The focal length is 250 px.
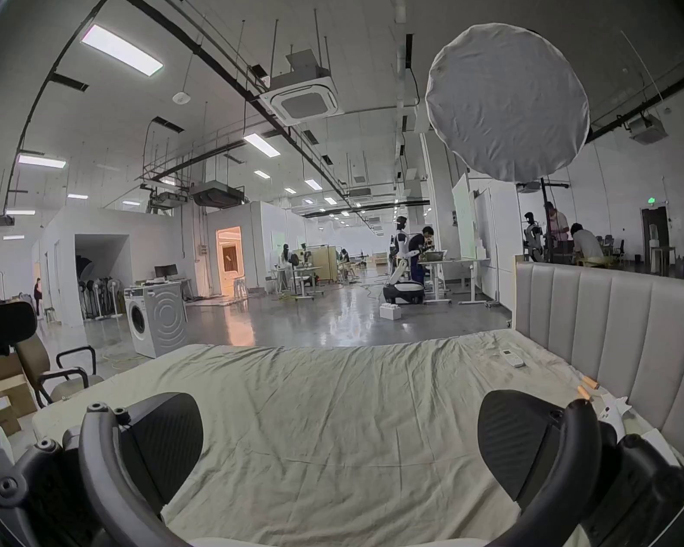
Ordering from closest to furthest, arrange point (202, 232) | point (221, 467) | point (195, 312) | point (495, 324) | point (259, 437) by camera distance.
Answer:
point (221, 467)
point (259, 437)
point (495, 324)
point (195, 312)
point (202, 232)

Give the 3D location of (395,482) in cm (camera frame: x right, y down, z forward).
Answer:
(10.9, 42.5, 37.4)

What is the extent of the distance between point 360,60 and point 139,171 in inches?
312.51

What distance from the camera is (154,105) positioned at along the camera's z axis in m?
3.961

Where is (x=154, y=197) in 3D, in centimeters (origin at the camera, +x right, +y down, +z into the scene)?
(-581.6, -239.9, 595.9)

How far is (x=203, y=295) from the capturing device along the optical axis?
7.096 m

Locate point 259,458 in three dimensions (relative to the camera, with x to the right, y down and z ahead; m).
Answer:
(-0.199, 0.446, 0.459)

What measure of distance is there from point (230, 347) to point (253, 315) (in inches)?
139.21

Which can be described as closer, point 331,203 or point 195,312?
point 195,312

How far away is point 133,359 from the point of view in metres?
2.128

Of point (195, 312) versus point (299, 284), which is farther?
point (299, 284)

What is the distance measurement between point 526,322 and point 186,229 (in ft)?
28.323

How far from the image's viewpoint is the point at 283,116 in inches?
131.32

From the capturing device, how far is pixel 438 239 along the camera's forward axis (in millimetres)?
5722

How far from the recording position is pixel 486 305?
3.415m

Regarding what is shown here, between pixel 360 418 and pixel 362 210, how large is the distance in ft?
24.552

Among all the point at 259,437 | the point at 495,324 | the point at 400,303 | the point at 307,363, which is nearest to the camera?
the point at 259,437

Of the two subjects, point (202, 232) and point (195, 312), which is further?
point (202, 232)

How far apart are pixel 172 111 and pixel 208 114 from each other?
101.4cm

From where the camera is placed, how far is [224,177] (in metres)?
7.150

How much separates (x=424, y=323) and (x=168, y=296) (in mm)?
3195

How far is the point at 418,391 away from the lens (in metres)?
0.717

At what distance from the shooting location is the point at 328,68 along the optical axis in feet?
13.724
